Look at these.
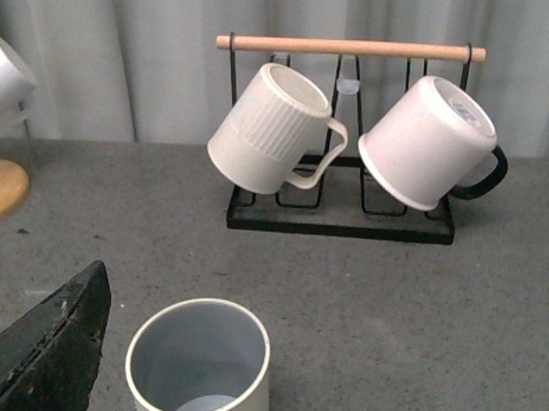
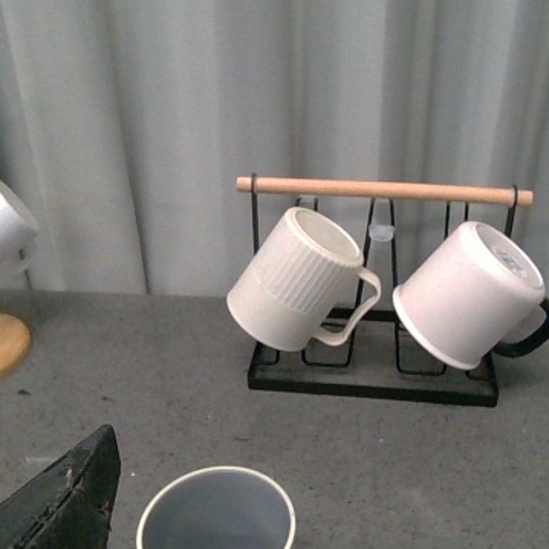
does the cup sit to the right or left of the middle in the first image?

Right.

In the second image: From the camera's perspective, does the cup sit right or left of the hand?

Right.

